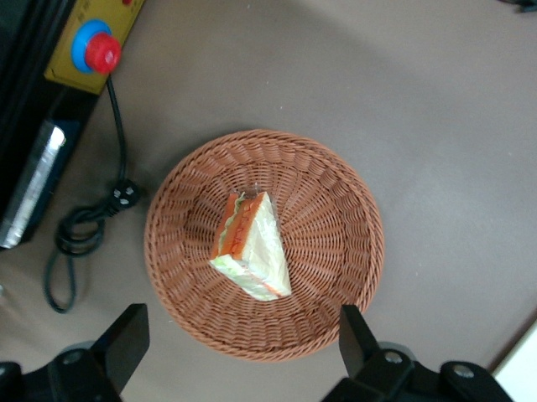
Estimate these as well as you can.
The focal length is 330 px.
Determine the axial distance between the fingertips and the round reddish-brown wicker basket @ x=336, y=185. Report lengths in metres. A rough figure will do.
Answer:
0.24 metres
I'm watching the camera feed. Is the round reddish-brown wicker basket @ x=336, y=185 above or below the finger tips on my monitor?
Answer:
Above
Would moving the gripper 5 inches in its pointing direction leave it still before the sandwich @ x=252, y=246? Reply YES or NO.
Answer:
YES
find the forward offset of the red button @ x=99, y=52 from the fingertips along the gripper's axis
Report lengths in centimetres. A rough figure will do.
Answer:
21 centimetres
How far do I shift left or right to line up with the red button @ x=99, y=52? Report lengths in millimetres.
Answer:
Left: 168 millimetres
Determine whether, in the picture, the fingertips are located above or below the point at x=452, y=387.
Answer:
Above
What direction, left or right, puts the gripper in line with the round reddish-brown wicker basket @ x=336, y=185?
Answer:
Right
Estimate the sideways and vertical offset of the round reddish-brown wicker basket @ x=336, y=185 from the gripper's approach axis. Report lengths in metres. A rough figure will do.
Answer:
Right: 0.09 metres and up: 0.04 metres
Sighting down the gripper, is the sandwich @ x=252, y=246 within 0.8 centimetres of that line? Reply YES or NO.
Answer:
NO
